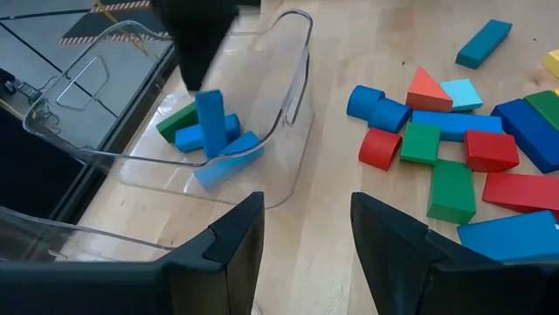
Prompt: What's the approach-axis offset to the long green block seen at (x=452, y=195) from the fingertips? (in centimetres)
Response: 10.1 cm

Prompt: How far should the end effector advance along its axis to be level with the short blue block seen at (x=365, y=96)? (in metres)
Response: 0.204 m

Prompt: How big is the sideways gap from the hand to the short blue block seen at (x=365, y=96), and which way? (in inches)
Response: right 3.0 in

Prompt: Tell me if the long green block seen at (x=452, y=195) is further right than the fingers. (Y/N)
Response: Y

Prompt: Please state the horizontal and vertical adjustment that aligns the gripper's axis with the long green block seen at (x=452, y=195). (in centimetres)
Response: right 12.3 cm / down 4.5 cm

